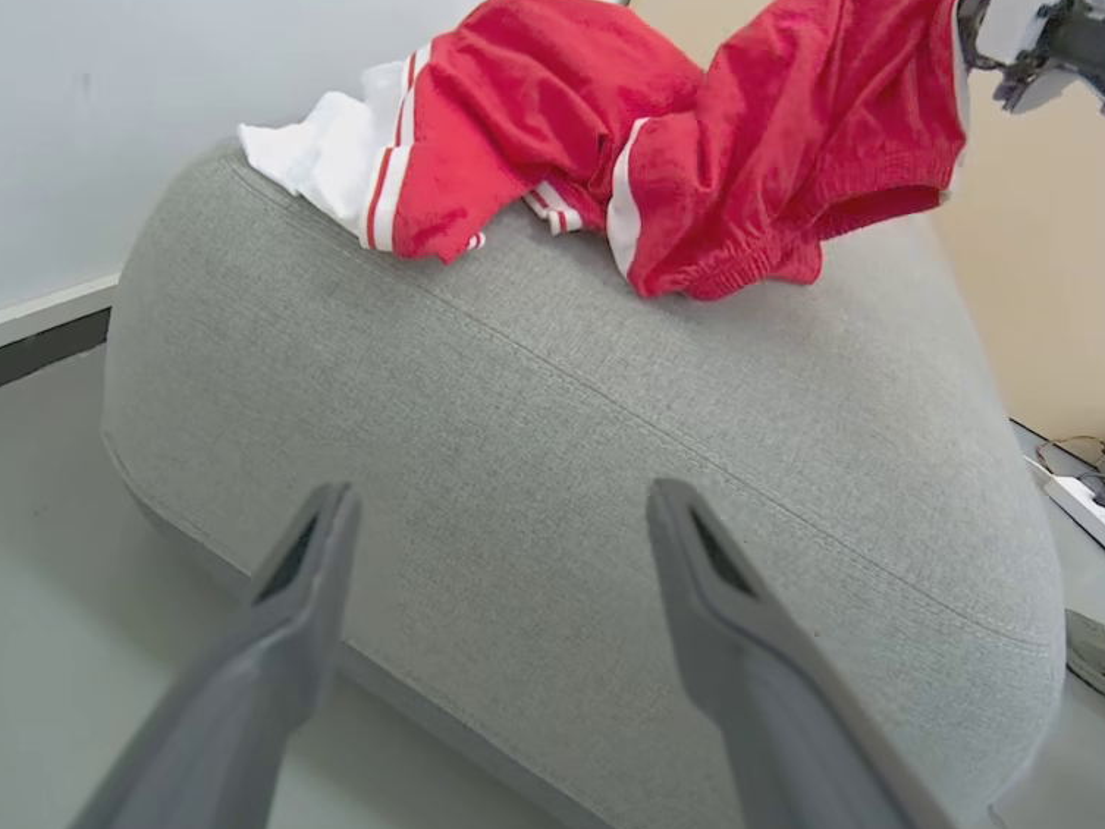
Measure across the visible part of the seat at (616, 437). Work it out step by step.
Physical size ~ 51.6 cm
Endpoints: (194, 163), (1053, 721)
Size in pixels = sqrt((1053 - 194)**2 + (721 - 163)**2) = 1024 px
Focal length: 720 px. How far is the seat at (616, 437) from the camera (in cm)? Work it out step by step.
Distance = focal length * physical size / size in pixels = 720 * 51.6 / 1024 = 36.3 cm
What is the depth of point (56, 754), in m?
0.427
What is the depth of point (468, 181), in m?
0.336
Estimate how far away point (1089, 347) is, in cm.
138.8
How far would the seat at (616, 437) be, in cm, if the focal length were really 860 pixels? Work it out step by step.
Distance = focal length * physical size / size in pixels = 860 * 51.6 / 1024 = 43.3 cm
